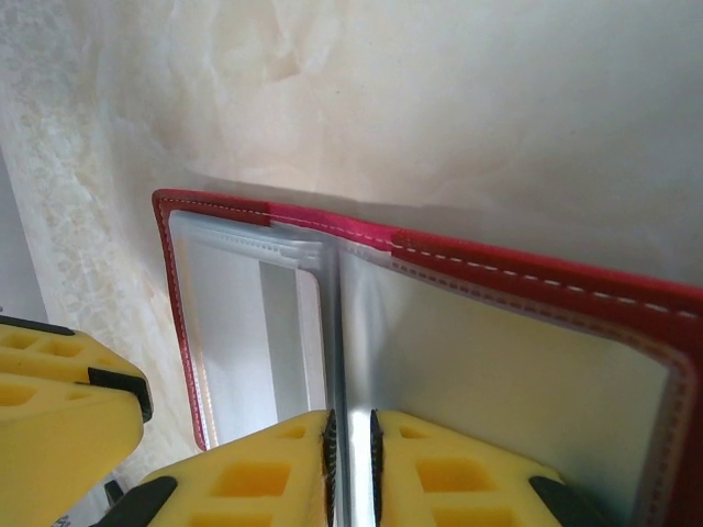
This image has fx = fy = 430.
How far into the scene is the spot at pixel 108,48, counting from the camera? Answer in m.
The depth is 0.17 metres.

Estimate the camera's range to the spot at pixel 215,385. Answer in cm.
I'd estimate 16 centimetres.

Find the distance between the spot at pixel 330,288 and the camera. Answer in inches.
4 inches.

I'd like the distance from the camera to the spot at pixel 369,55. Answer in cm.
It's about 8 centimetres away.

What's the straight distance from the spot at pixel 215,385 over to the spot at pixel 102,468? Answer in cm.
Looks like 6 centimetres.

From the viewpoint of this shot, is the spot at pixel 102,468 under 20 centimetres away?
Yes

